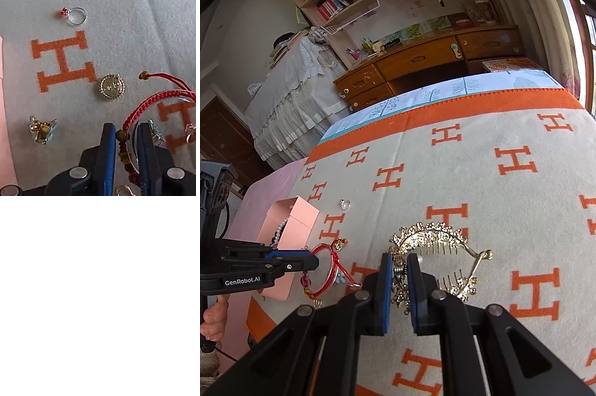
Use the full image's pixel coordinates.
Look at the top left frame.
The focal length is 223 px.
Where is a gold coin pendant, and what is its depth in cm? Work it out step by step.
Location: (112, 87)
Edge pixels: (106, 75), (117, 98)
Size in the image = √((117 - 106)² + (98 - 75)²) = 25 px
Real size ≈ 2.0 cm
Distance from the camera = focal length · real size / size in the image = 223 · 2.0 / 25 = 17.8 cm
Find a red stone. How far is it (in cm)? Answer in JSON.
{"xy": [65, 12], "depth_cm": 17.6}
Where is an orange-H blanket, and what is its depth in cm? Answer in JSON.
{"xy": [159, 32], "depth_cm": 19.1}
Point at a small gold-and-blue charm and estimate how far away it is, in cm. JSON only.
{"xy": [42, 129], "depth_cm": 14.6}
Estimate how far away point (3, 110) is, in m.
0.151
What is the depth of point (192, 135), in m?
0.175
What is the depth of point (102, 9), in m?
0.188
